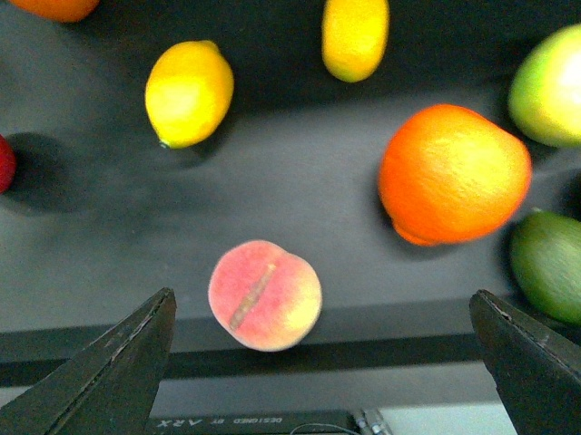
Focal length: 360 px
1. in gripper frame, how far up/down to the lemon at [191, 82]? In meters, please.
Up 0.023 m
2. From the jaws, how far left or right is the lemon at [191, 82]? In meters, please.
Left 0.088 m
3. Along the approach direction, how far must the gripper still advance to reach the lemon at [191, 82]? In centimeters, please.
Roughly 22.9 cm
